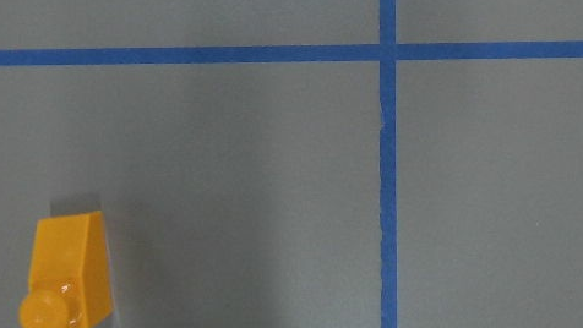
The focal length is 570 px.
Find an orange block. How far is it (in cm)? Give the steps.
Position in the image: (69, 300)
Edges: (28, 279), (108, 272)
Apparent size = √((108 − 28)² + (279 − 272)²) = 80 px
Physical size ≈ 4.4 cm
Distance from the camera = focal length × physical size / apparent size = 570 × 4.4 / 80 = 31.4 cm
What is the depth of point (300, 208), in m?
0.341
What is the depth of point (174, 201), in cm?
34.4
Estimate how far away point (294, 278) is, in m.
0.342
